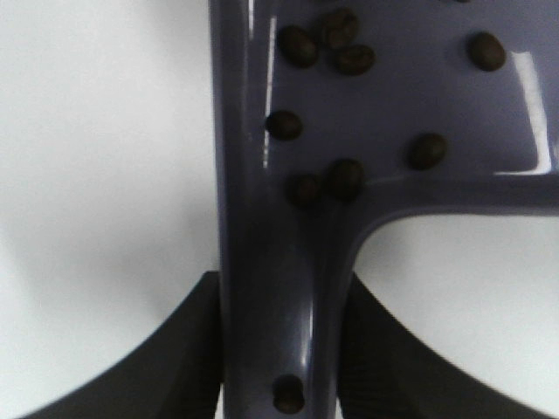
**How far from the camera would you say the spot at [229, 371] is (mm)? No need to be exact. Say it as you would aloud.**
one hundred twenty-six millimetres

**How far is the spot at [296, 325] to the spot at [451, 267] (mm)? No need to be exact. Say it as you would aloud.**
forty-nine millimetres

**For this image, determine the depth of the spot at [451, 267]. Measure in mm. No need to be exact. Say it as you would aloud.**
one hundred twenty-eight millimetres

**Could you estimate how far the spot at [531, 322] is from the camera (mm)? No need to be exact. Say it as you would aloud.**
one hundred thirty-three millimetres

**What is the depth value of the spot at [346, 216] (mm)? No need to be exact. Say it as you would aloud.**
one hundred twenty-two millimetres

